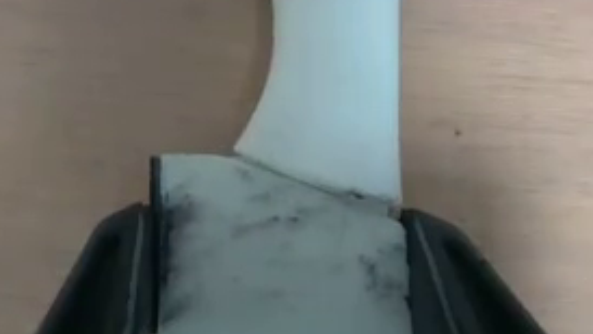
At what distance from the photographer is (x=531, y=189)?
145mm

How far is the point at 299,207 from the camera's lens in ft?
0.417

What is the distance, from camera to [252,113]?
0.467 feet

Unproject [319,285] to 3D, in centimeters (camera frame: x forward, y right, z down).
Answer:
(12.2, 0.4, 2.1)

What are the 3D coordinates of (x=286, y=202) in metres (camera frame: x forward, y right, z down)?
(0.127, -0.002, 0.007)

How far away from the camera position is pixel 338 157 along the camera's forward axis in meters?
0.132

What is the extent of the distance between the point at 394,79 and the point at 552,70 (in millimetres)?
36

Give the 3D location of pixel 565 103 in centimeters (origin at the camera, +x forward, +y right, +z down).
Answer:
(15.2, 5.4, -1.2)

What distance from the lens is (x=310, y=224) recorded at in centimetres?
12.6

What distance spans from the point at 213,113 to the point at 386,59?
0.114 feet

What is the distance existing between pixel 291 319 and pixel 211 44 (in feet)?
0.195

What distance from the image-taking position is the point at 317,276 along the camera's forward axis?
0.122 meters

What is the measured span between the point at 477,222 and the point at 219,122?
0.054 metres

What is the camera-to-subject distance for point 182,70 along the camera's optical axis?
143 mm

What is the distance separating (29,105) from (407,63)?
0.251 feet

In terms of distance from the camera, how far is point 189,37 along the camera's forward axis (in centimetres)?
14.5

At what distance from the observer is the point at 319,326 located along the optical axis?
11.9 centimetres
